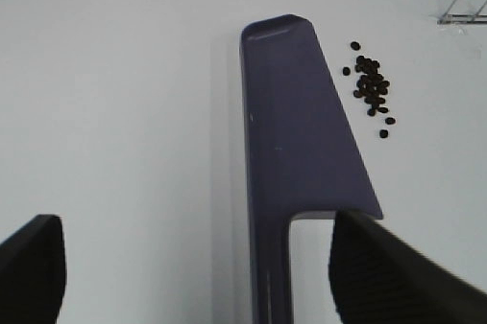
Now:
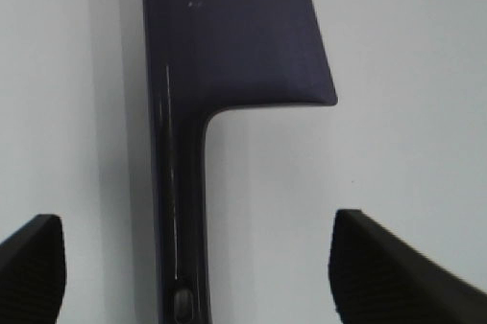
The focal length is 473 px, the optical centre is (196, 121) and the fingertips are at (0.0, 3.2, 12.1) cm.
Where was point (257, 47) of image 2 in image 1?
[322, 179]
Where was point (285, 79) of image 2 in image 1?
[342, 195]
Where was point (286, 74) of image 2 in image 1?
[343, 192]
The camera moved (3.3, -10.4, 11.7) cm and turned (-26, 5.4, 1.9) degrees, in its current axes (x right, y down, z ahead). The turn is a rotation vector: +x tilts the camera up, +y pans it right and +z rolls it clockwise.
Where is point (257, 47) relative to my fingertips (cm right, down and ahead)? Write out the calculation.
Match in image 1: (322, 179)
Lens distortion: small
Corrected for the turn = (322, 179) rotated by (26, -5.4, -1.9) degrees = (278, -45)
Shift in y = -45 - 47 = -92 px
Pixels from centre = -45 - 121 = -166 px
Depth = (focal length · move down - pixels from centre · move ahead) / shift = (473 · (-10.4) - (-166) · 11.7) / (-92) = (-4919.2 - (-1942.2)) / (-92) = -2977 / (-92) = 32.4 cm
Right of the camera = (x - centre x) · depth / focal length = (257 - 196) · 32.4 / 473 = 4.2 cm
Down from the camera = (y - centre y) · depth / focal length = (47 - 121) · 32.4 / 473 = -5.1 cm
Offset = (right, down, depth) - fingertips = (4.2, -5.1, 32.4) - (0.0, 3.2, 12.1) = (4.2, -8.3, 20.3) cm
Between the fingers? no
